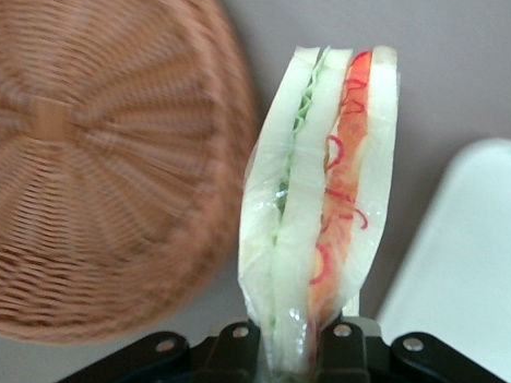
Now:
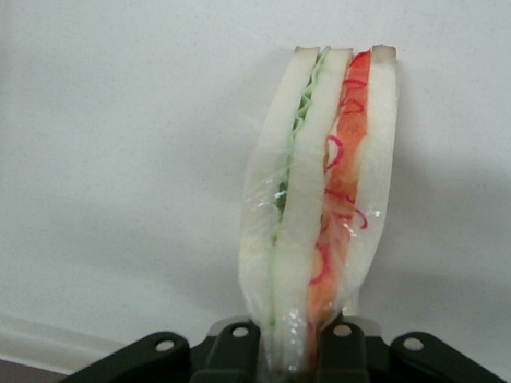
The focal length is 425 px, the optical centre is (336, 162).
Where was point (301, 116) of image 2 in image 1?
moved
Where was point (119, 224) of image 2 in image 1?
hidden
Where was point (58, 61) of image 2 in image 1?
[467, 268]
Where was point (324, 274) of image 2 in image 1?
moved
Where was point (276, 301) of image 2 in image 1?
moved
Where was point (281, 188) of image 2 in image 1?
moved
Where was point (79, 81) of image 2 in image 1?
[477, 282]
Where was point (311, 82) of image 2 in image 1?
moved
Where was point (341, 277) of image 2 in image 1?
moved
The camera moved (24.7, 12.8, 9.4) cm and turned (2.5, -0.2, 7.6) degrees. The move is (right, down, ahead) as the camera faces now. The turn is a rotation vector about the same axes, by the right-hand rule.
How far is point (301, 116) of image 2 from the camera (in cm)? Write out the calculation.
In image 1: it moved, so can't triangulate
Depth ≈ 15.5 cm
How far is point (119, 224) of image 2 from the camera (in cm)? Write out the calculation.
In image 1: hidden, so can't triangulate
Depth ≈ 22.7 cm
